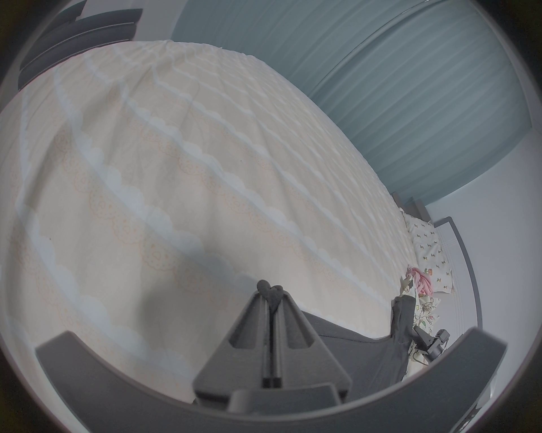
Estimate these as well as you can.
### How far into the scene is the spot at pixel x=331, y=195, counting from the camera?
10.3 in.

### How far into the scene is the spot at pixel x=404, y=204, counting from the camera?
51.5 in.

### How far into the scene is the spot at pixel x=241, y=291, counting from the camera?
4.1 in.

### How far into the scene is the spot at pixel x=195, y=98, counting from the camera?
6.5 in.

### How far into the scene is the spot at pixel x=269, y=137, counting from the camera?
8.7 in.

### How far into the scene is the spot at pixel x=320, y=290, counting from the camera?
6.0 in.

